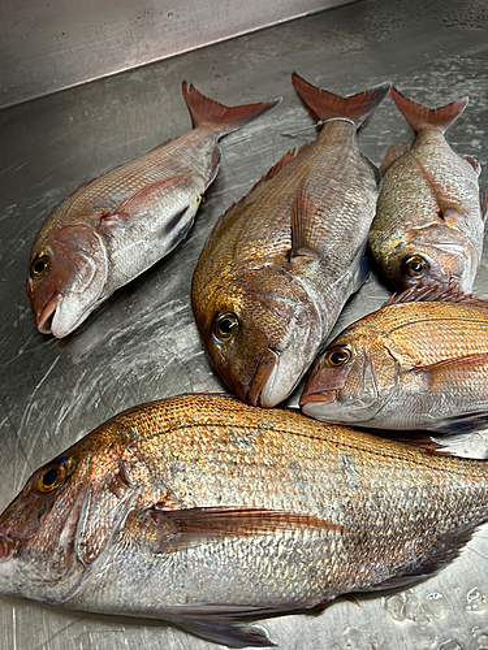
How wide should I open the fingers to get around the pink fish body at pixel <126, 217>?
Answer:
11.8 cm
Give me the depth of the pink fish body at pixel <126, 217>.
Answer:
86.6 cm
